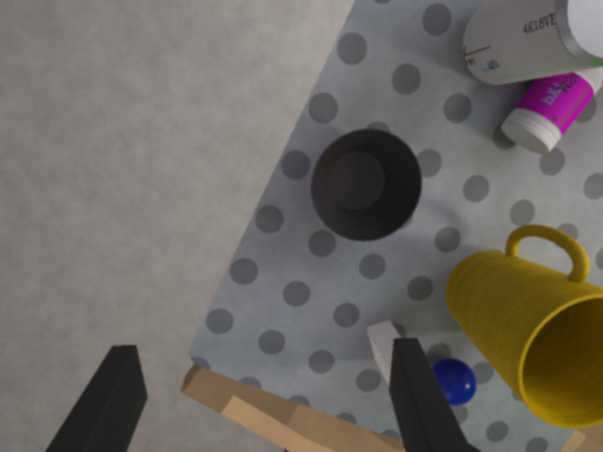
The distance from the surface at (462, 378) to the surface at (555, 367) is 7.5 centimeters.
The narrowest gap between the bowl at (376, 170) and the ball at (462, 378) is 14.7 centimeters.
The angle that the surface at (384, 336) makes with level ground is 90 degrees.
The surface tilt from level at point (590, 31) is 0 degrees.
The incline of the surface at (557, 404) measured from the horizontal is 88 degrees.
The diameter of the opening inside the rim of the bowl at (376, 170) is 8.6 centimeters.
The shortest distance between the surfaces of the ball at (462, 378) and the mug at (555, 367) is 2.6 centimeters.
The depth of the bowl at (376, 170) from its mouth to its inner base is 3.6 centimeters.
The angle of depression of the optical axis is 76 degrees.
